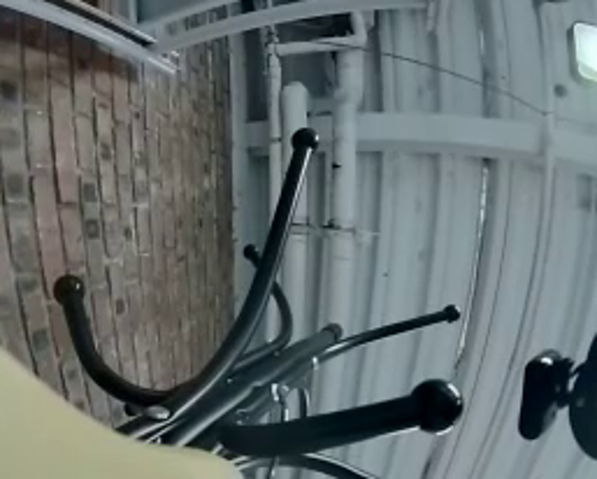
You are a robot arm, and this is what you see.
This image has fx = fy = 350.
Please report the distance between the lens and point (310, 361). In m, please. I'd estimate 0.33 metres.
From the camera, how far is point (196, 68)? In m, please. 1.14 metres from the camera.
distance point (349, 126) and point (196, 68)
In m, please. Approximately 0.52 metres.
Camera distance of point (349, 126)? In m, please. That's 1.25 metres.
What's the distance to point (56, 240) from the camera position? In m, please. The camera is 0.59 metres from point (56, 240).
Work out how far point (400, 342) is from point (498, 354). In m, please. Around 0.44 metres, point to point.
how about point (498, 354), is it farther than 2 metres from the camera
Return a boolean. False
